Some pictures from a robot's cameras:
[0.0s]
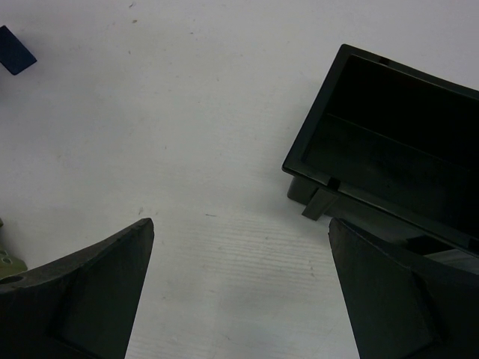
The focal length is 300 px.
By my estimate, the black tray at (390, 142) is 0.28 metres from the camera.
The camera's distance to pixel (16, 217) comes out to 0.26 metres.
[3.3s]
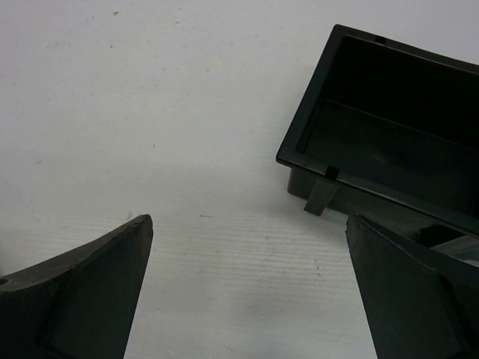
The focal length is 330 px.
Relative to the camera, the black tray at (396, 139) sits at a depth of 0.27 metres.
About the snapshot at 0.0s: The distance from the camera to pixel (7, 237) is 0.25 metres.
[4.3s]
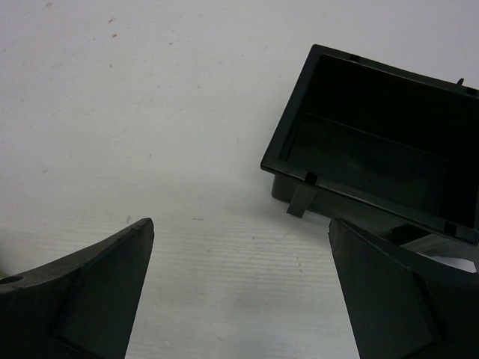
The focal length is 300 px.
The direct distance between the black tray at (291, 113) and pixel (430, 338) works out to 0.16 metres.
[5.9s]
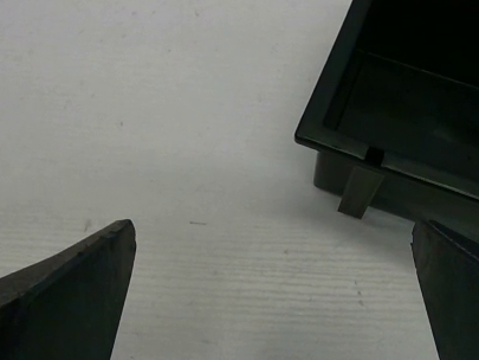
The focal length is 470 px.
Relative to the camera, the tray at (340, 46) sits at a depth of 0.21 metres.
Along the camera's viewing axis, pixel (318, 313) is 0.24 metres out.
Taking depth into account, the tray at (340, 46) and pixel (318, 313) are 0.13 metres apart.
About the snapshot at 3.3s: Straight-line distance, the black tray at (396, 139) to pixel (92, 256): 0.26 metres.
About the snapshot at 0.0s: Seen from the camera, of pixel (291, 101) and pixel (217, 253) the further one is pixel (291, 101).
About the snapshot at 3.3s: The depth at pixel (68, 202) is 0.27 metres.
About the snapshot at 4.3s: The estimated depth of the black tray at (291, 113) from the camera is 0.21 metres.
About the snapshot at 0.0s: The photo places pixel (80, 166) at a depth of 0.27 metres.
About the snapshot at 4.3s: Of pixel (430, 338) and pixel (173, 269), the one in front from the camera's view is pixel (430, 338).
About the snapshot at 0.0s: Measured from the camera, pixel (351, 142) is 0.28 metres away.
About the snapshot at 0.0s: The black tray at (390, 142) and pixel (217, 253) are 0.19 metres apart.
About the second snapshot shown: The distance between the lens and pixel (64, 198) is 0.27 metres.
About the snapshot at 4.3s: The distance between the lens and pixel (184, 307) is 0.23 metres.
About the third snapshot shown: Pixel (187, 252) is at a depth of 0.25 metres.
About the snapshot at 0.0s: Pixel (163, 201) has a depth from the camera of 0.26 metres.
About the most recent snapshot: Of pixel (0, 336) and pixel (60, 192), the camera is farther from pixel (60, 192).
